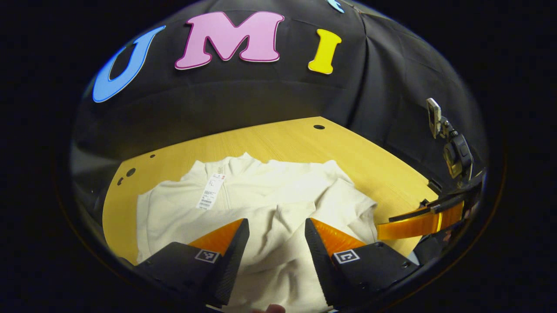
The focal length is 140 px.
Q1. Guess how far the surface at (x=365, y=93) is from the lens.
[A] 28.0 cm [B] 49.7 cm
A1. B

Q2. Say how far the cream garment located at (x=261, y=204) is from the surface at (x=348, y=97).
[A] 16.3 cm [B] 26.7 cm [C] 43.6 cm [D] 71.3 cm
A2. D

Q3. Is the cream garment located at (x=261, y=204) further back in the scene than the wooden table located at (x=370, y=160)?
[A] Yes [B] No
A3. B

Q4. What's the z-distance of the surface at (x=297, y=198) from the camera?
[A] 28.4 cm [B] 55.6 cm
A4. A

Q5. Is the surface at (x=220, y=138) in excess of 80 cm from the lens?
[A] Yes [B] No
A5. B

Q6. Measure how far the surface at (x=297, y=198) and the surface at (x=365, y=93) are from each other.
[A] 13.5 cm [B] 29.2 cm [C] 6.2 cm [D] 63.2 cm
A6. D

